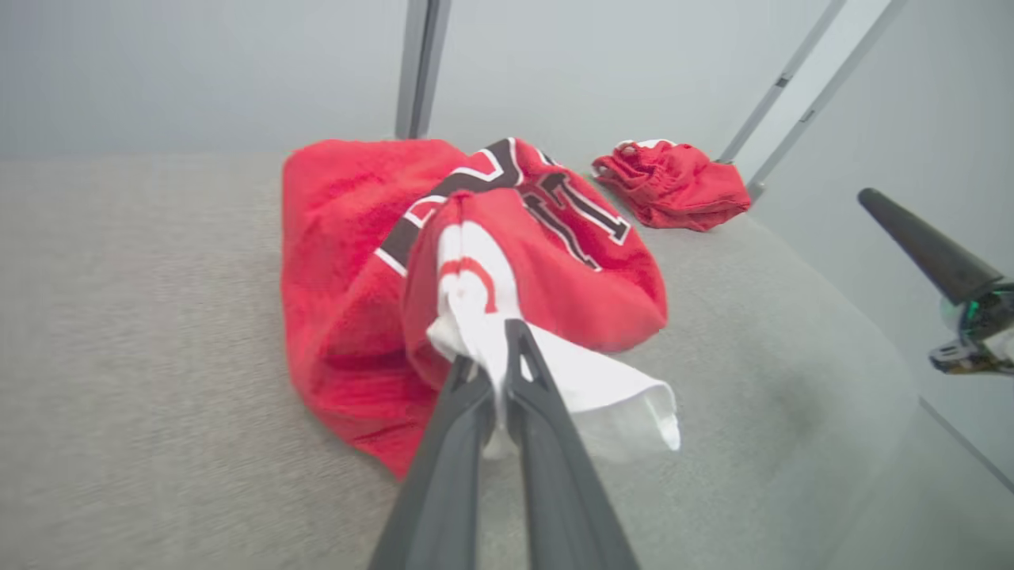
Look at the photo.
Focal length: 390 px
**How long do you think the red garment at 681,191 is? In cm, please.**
16.5

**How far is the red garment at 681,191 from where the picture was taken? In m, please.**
0.437

